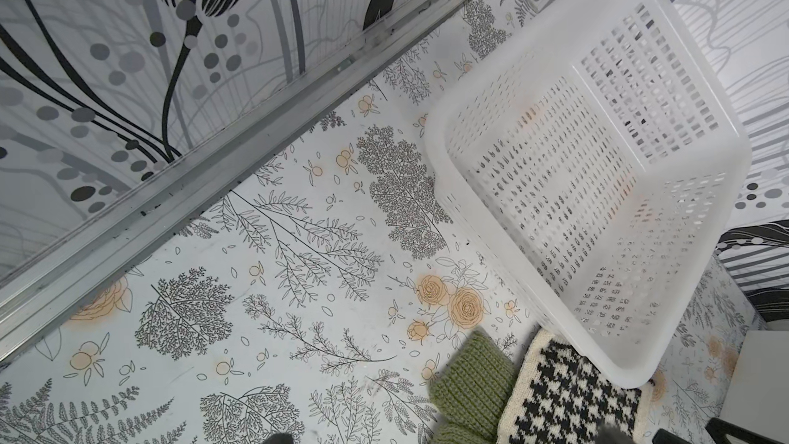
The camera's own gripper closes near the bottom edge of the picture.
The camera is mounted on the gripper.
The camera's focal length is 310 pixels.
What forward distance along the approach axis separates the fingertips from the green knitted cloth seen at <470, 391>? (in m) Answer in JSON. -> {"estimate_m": 0.159}
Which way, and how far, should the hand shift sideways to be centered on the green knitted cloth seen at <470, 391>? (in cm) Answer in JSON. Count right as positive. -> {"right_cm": 3.1}
